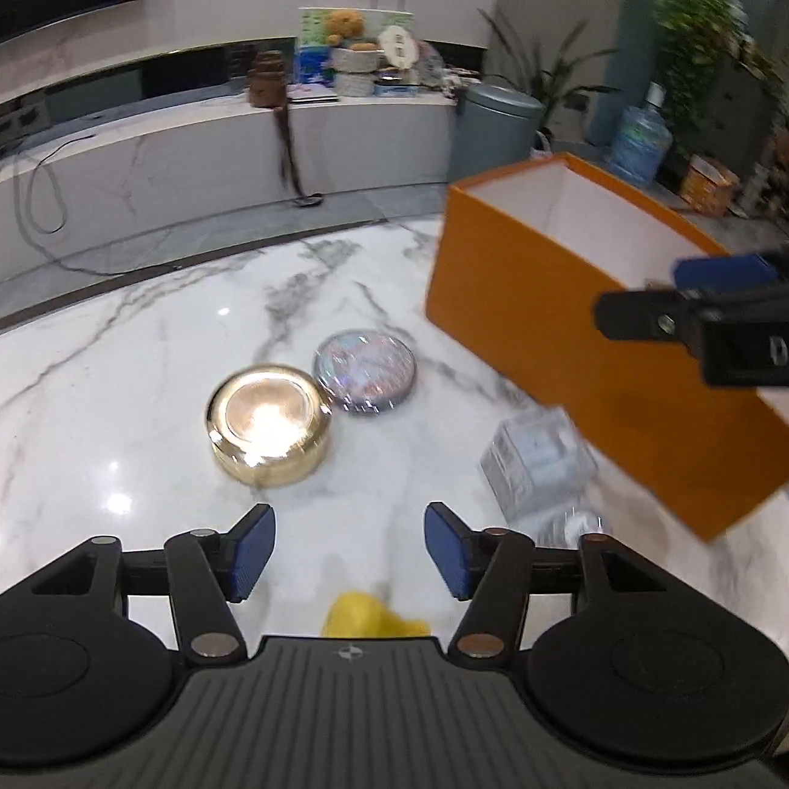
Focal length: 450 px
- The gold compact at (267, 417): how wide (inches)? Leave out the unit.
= 2.8
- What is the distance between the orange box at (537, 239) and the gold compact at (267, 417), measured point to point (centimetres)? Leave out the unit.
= 19.2
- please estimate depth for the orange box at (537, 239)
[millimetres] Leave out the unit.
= 241
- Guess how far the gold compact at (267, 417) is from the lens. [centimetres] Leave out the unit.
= 25.7
